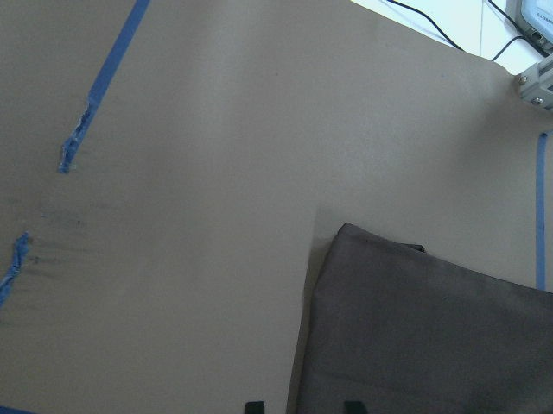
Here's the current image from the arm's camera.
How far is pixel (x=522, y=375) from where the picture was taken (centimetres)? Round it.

32

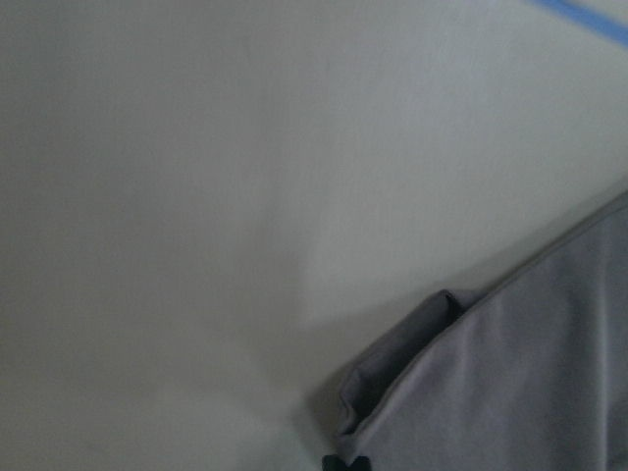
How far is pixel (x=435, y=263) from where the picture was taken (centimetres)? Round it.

20

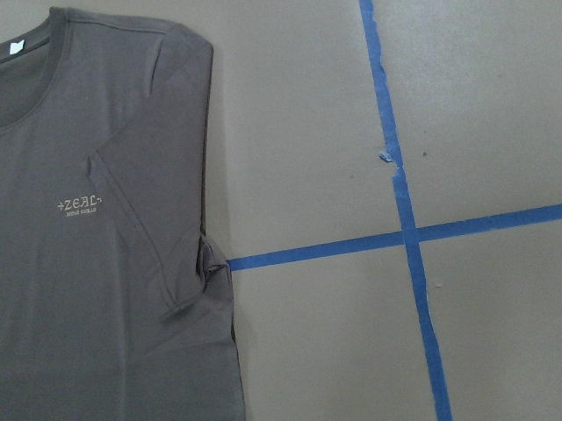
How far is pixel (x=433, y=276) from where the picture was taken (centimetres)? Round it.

29

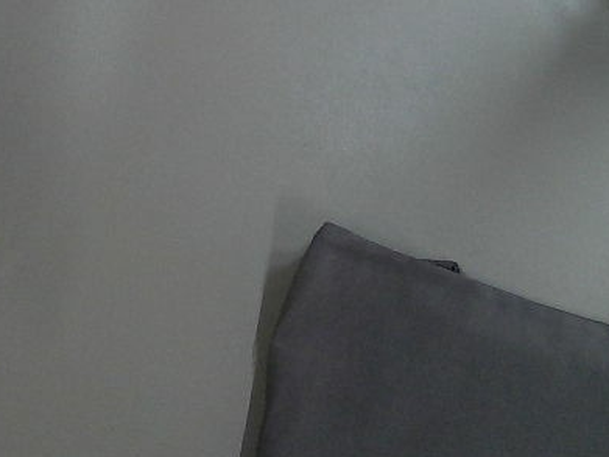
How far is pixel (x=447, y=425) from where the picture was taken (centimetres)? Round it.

33

